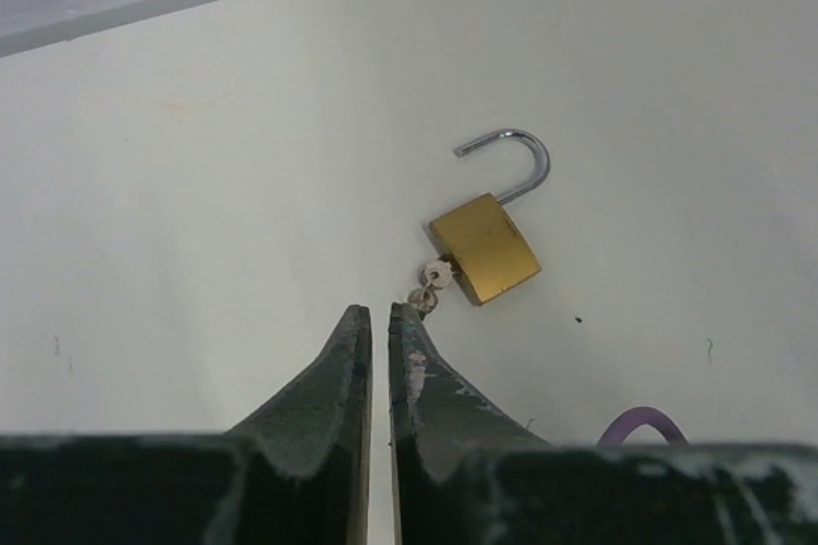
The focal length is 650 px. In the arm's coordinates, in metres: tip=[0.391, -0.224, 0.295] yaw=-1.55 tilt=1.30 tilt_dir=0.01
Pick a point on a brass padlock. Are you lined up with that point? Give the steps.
Brass padlock: pixel (479, 240)
Where the gripper would land if lowered straight down: (369, 448)
Gap right in the picture ≈ 0.074 m
Gap up in the picture ≈ 0.132 m
Picture right, in the arm's axes = (cos(yaw), sin(yaw)) = (cos(-1.55), sin(-1.55)) = (0.021, -1.000)
Picture up, in the arm's axes = (-sin(yaw), cos(yaw)) = (1.000, 0.021)
Move = gap right * picture right + gap up * picture up = 0.074 * (0.021, -1.000) + 0.132 * (1.000, 0.021) = (0.134, -0.071) m
Goal = tip + move = (0.391, -0.224) + (0.134, -0.071) = (0.525, -0.295) m
Length of the move = sqrt(0.134^2 + (-0.071)^2) = 0.152 m
Lined up (within 0.02 m)? 0.152 >= 0.02, so no
